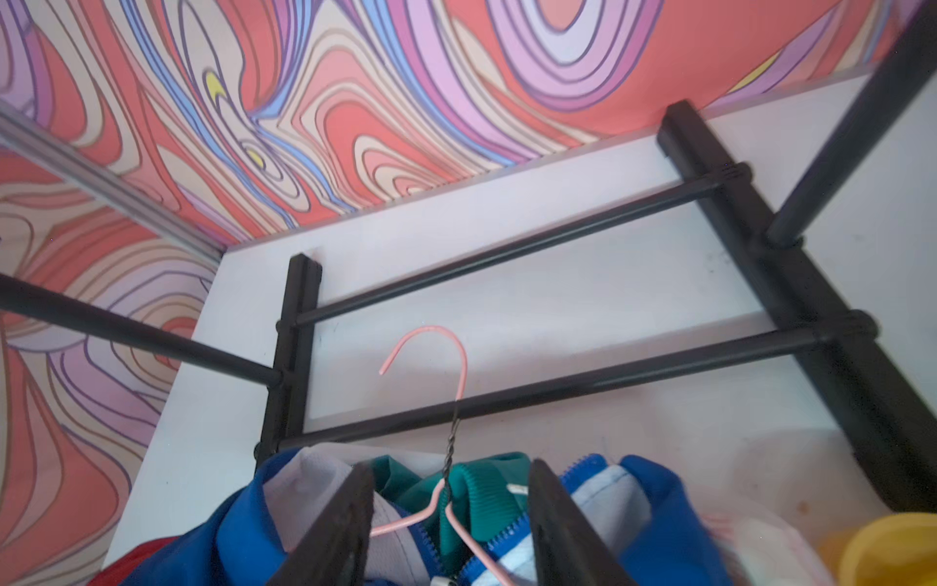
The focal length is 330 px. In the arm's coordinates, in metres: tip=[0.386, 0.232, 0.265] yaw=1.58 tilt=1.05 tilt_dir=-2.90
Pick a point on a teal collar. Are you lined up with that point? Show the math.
Teal collar: pixel (481, 481)
Where the gripper would land if lowered straight down: (552, 497)
Offset right in the image ≈ -0.022 m
Offset up in the image ≈ 0.005 m
Image right, in the arm's axes = (cos(yaw), sin(yaw)) = (cos(1.58), sin(1.58)) = (-0.009, 1.000)
Image up, in the arm's axes = (-sin(yaw), cos(yaw)) = (-1.000, -0.009)
Move = offset right * image right + offset up * image up = -0.022 * (-0.009, 1.000) + 0.005 * (-1.000, -0.009) = (-0.005, -0.022) m
Goal = tip + move = (0.386, 0.232) + (-0.005, -0.022) = (0.381, 0.210) m
Length of the move = sqrt((-0.005)^2 + (-0.022)^2) = 0.023 m
Lined up (within 0.02 m)? 0.023 >= 0.02, so no
